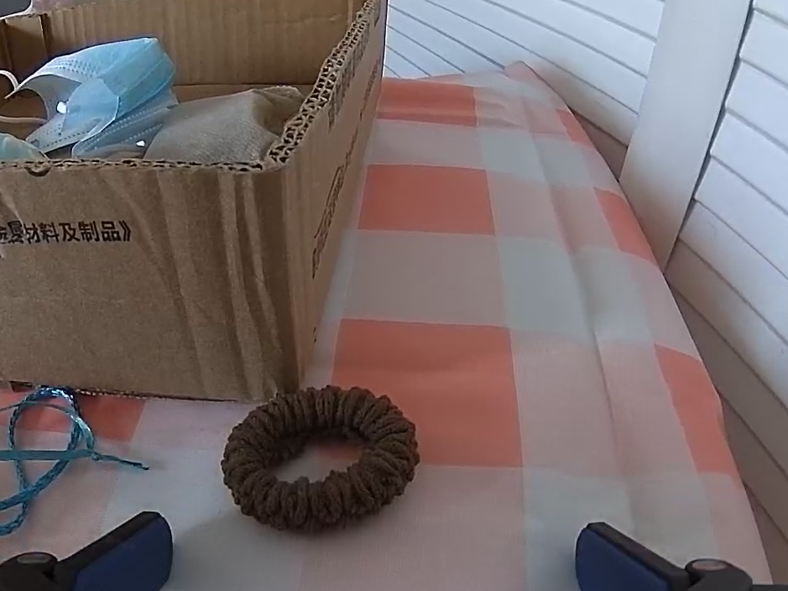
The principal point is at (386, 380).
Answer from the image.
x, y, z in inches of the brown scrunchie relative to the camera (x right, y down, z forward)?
(-1.1, 0.6, 6.3)

